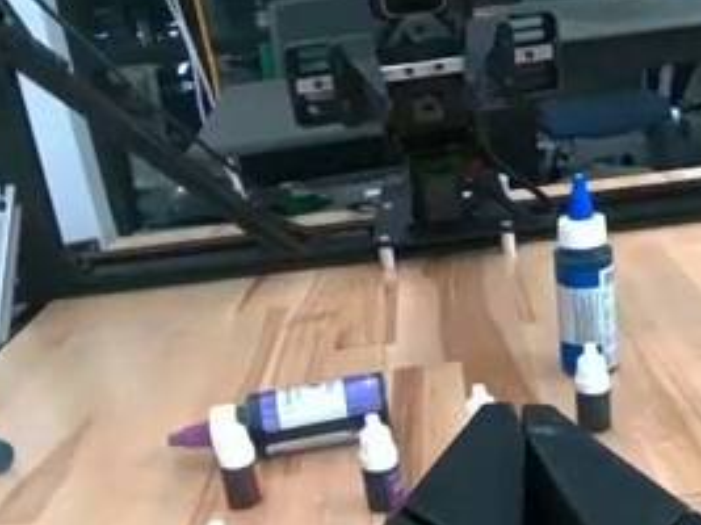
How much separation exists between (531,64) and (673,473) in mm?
293

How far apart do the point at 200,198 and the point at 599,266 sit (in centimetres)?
40.4

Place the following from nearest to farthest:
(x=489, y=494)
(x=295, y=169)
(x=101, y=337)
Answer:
(x=489, y=494), (x=101, y=337), (x=295, y=169)

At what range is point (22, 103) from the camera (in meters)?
0.762

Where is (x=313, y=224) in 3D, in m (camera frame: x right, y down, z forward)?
(-0.032, -0.036, 0.839)

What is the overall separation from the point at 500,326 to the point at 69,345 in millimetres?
340

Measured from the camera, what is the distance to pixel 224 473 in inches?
16.90

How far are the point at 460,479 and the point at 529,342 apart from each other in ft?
1.621

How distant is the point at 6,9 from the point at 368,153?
18.19 inches

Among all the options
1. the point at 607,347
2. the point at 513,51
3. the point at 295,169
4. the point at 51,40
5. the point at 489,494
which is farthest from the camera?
the point at 295,169

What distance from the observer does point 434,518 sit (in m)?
0.072

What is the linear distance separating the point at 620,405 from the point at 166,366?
0.322 meters

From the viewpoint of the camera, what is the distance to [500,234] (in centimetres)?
74.5

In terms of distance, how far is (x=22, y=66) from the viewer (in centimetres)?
74.4

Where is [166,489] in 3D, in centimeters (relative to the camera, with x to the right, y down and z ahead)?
(-9.6, 12.1, 46.3)

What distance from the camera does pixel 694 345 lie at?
51.8 cm

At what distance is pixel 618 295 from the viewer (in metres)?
0.610

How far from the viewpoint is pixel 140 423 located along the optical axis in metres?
0.543

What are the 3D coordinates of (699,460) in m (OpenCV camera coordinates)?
(0.173, 0.098, 0.403)

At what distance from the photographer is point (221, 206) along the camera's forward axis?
0.772 meters

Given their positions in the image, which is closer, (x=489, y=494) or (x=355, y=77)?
(x=489, y=494)

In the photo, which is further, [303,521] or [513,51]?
[513,51]
